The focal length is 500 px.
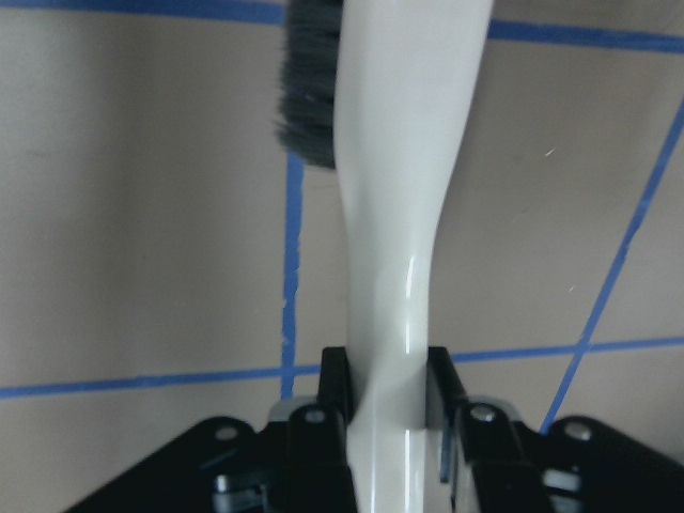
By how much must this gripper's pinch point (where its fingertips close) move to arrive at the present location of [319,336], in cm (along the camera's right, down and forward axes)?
(-3.4, 1.9, 19.3)

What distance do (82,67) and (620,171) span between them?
325 mm

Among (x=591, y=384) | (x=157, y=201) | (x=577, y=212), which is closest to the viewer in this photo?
(x=157, y=201)

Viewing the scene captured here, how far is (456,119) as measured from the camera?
13.0cm

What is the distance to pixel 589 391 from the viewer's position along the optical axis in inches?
17.93

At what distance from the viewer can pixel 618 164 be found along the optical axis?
0.33 meters

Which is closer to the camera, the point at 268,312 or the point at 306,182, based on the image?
the point at 306,182

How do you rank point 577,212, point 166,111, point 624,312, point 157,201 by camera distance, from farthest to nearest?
point 624,312 → point 577,212 → point 157,201 → point 166,111

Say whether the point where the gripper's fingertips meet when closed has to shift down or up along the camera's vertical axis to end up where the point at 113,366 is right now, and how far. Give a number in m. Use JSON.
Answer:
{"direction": "down", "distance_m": 0.035}

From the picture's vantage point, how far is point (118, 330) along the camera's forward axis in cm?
31.7

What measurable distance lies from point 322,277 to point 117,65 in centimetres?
16.6

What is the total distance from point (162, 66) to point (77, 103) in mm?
46

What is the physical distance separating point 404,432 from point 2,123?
0.787 ft

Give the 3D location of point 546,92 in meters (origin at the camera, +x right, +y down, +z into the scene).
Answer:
(0.115, -0.096, 0.294)

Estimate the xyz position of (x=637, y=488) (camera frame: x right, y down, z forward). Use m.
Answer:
(0.051, 0.042, 0.088)

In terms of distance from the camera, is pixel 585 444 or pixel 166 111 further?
pixel 166 111

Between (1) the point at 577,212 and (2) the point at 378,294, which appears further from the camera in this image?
(1) the point at 577,212

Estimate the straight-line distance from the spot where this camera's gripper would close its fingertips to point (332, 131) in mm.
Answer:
97

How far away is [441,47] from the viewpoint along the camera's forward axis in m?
0.12

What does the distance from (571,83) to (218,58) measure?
201 mm

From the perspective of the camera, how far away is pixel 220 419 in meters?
0.11

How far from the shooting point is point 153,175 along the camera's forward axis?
27.0 cm

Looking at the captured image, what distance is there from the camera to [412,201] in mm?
131

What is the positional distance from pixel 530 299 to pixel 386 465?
272 mm

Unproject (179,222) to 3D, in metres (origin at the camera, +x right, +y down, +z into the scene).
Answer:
(-0.099, -0.018, 0.287)

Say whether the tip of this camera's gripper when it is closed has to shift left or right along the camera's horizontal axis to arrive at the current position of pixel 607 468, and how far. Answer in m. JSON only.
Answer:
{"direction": "right", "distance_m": 0.037}

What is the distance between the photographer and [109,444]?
0.37 meters
